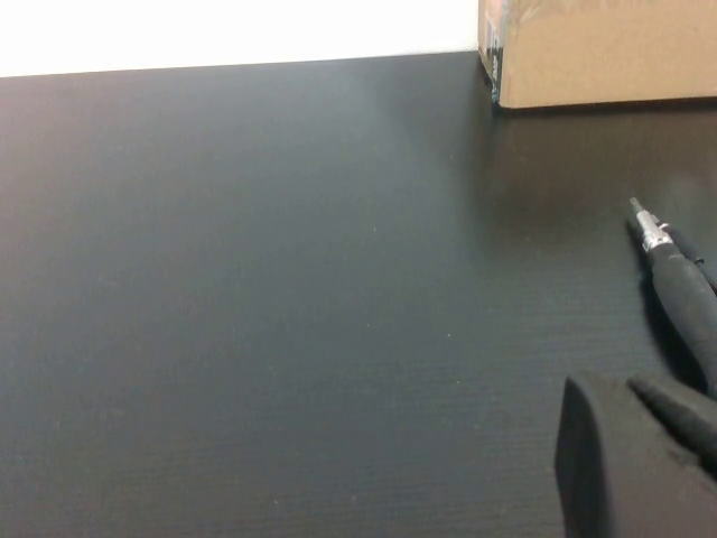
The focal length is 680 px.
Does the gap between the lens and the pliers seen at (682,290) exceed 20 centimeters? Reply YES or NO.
YES

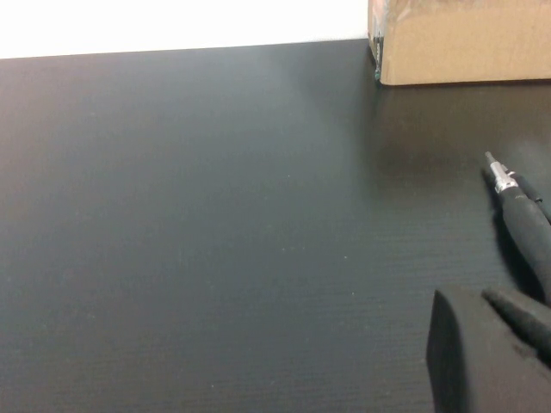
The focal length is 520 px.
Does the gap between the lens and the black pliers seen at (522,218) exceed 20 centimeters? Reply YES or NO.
YES

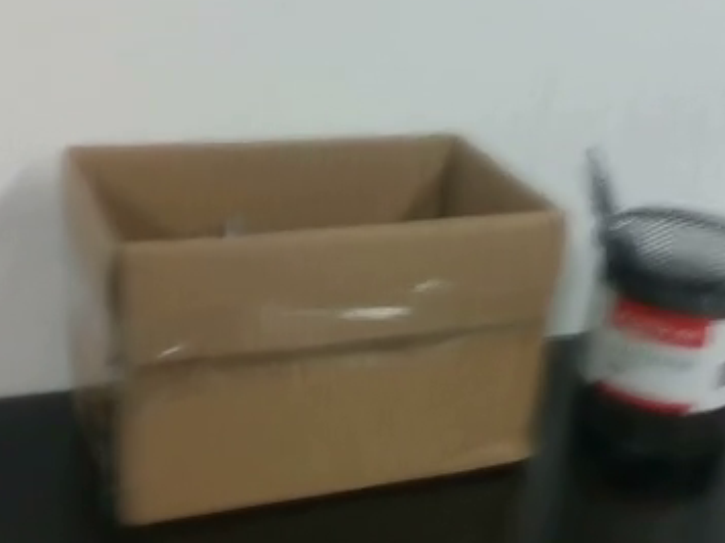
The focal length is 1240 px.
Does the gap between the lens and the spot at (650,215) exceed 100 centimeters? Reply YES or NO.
NO

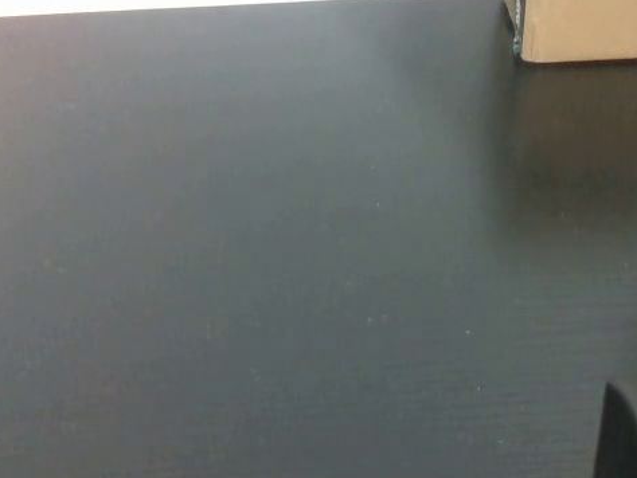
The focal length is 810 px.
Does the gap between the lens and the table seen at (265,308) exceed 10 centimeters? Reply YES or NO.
YES

